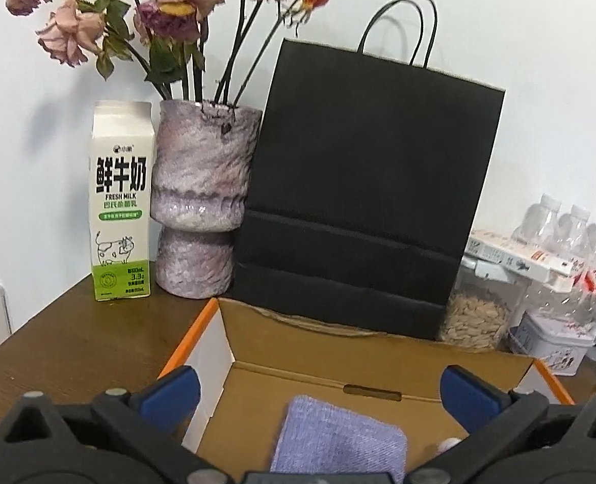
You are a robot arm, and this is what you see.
Estimate depth: the surface at (36, 301). -> 64.9 centimeters
Is the surface at (123, 177) nearer the camera than the surface at (16, 327), or is it the reverse? -> the surface at (123, 177)
How far apart are the surface at (393, 88) and the surface at (44, 93) in real space, point to point? -> 57.8 centimeters
How much further from the camera does the surface at (44, 93) appear to be than the surface at (371, 225)? -> 10.4 centimeters
Depth reading at the surface at (393, 88)? -> 37.7 centimeters
Does the gap between the lens and the surface at (573, 64) exceed 20 centimeters? -> yep
What's the distance between the surface at (16, 327) and the surface at (371, 225)? -> 80.0 centimeters
Checking: how far is the surface at (36, 301) from the surface at (123, 177)? -> 47.5 centimeters
